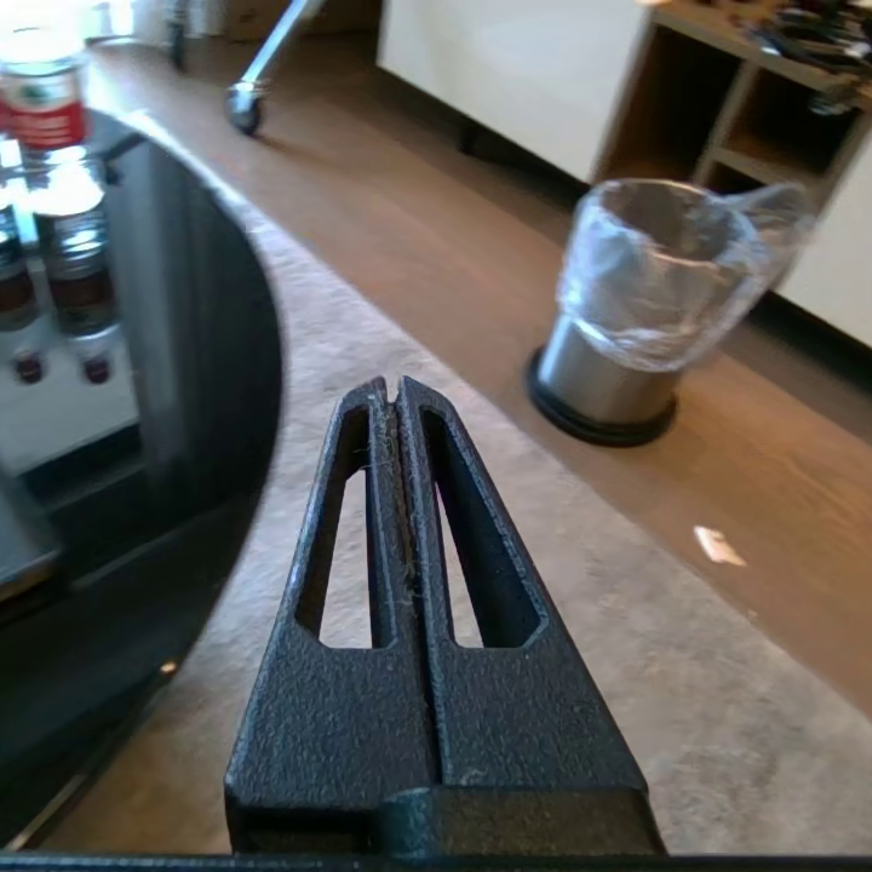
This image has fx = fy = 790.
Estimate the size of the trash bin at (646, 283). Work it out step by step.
Actual size: about 36.6 cm
Endpoints: (548, 418), (713, 193)
Apparent size = sqrt((713 - 548)^2 + (418 - 193)^2) = 279 px
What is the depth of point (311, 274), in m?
1.37
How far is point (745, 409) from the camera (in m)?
1.21
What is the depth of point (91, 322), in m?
0.56
